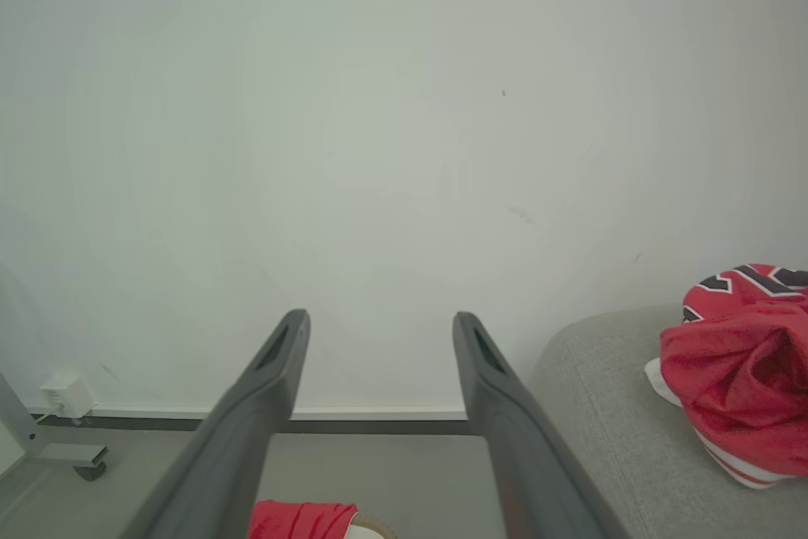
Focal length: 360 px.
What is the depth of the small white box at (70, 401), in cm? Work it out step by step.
Physical size ≈ 11.7 cm
Opposite edges: (56, 375), (80, 417)
Size in pixels = √((80 − 56)² + (417 − 375)²) = 48 px
Depth = focal length × physical size ÷ size in pixels = 360 × 11.7 ÷ 48 = 87.8 cm
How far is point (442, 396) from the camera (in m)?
0.708
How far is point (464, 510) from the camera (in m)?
0.602
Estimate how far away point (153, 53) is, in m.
0.506
